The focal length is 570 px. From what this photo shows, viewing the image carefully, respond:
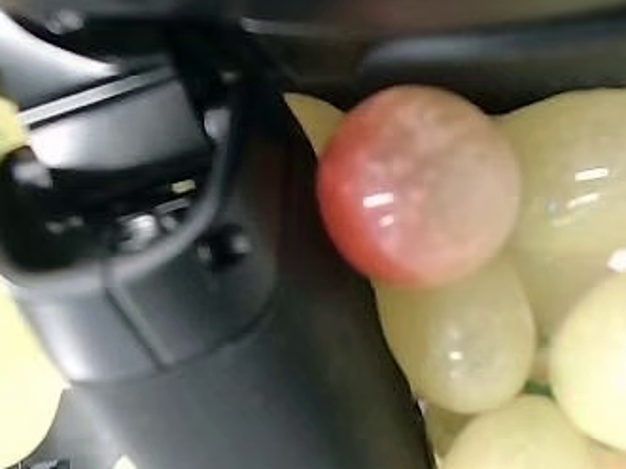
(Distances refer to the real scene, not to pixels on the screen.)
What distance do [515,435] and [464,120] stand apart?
0.145ft

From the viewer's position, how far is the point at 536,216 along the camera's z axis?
7.1cm

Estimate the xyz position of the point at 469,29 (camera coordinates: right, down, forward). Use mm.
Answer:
(15, -20, 57)

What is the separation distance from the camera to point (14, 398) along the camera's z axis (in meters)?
0.096

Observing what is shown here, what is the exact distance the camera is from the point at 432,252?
63mm

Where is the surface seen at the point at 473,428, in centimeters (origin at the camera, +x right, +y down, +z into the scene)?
(2.3, 2.8, 7.7)

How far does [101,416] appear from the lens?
6.8 cm

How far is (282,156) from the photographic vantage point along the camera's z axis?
63mm

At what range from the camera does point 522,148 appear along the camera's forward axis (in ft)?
0.226

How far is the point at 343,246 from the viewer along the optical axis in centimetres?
6.5

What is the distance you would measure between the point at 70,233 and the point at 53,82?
15 millimetres

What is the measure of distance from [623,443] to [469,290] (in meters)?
0.032

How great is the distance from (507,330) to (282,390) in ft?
0.107

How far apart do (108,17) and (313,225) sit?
0.027m

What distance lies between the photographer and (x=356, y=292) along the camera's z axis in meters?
0.070

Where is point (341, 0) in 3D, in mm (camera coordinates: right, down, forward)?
(3, -21, 54)

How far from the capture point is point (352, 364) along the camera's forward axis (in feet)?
0.231

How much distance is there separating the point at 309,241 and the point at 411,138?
15 mm
